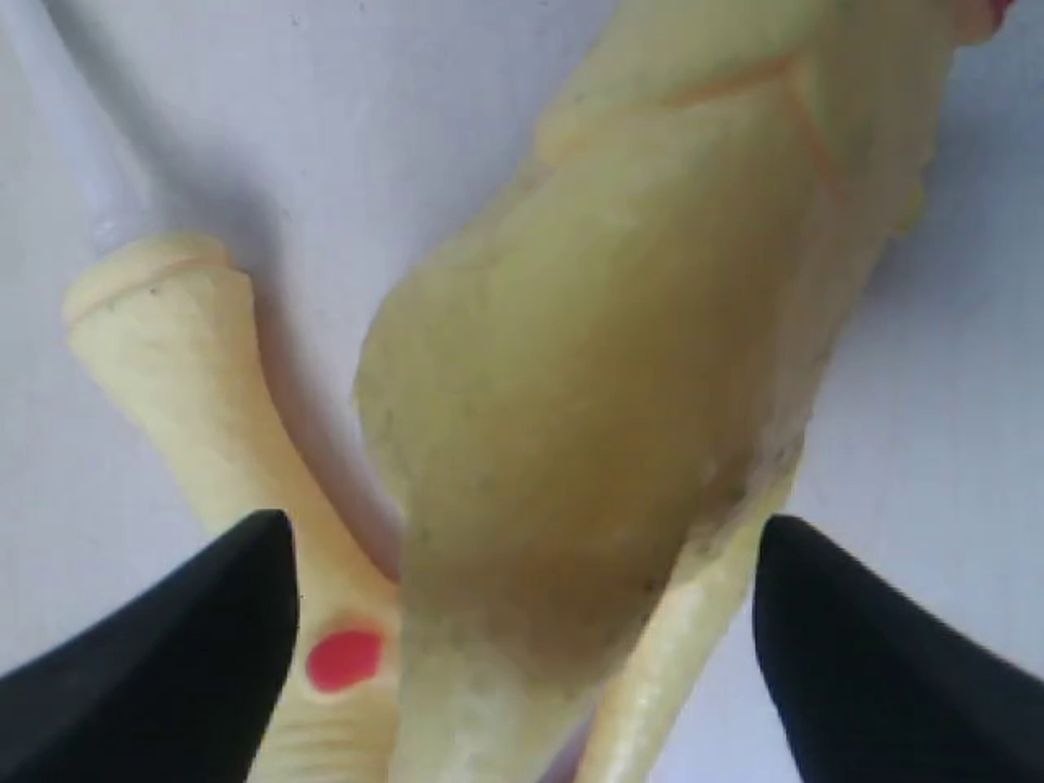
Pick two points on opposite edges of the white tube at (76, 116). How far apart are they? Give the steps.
Physical size: about 1.4 cm
Endpoints: (50, 128), (98, 108)
Size in pixels = sqrt((98 - 50)^2 + (128 - 108)^2) = 52 px
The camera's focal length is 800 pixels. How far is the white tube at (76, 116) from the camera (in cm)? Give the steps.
Distance from the camera = focal length * physical size / size in pixels = 800 * 1.4 / 52 = 21.5 cm
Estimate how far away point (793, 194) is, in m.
0.103
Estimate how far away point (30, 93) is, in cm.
22.7
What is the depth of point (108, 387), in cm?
18.3
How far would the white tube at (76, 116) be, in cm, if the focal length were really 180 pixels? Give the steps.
Distance from the camera = focal length * physical size / size in pixels = 180 * 1.4 / 52 = 4.8 cm
